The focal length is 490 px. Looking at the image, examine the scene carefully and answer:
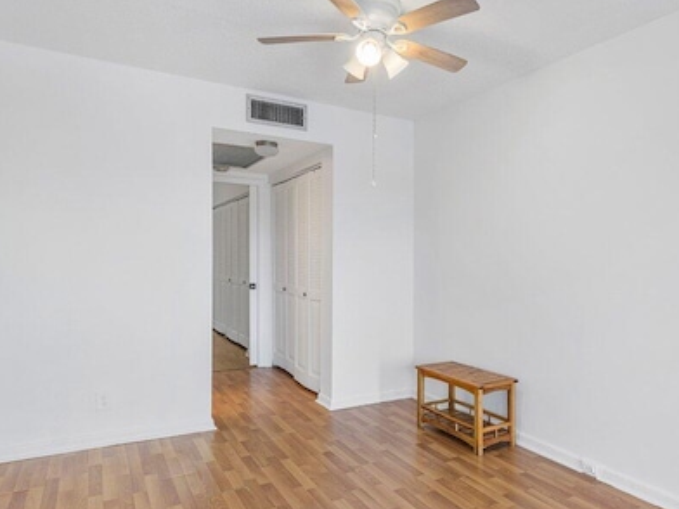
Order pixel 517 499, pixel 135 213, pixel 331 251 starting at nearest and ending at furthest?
pixel 517 499, pixel 135 213, pixel 331 251

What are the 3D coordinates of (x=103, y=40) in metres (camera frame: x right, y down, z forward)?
(-1.42, -1.30, 3.33)

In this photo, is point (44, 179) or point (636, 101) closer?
point (636, 101)

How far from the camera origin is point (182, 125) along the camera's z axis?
3.85 meters

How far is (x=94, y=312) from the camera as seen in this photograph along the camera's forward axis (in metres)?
3.57

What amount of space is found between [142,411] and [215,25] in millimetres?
2616

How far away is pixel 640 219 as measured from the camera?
2598 millimetres

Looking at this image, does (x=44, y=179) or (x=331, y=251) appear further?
(x=331, y=251)

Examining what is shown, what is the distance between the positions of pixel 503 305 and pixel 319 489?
183 cm

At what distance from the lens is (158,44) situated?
3.31 m

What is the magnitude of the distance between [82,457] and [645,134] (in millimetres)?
3976

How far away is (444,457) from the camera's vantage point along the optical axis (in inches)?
123

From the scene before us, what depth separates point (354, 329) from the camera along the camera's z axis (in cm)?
443

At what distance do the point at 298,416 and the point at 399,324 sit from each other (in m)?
1.25

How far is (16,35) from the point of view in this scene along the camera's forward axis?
3343 mm

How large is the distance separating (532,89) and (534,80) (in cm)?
6

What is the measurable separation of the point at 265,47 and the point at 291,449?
8.64ft

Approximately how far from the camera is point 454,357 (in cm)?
406

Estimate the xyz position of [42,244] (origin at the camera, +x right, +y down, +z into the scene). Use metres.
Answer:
(-1.90, -0.05, 3.47)

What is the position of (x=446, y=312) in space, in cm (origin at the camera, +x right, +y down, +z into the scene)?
(94, 51, 419)

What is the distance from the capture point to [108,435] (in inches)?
140

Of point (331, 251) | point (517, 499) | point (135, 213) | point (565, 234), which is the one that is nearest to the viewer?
point (517, 499)
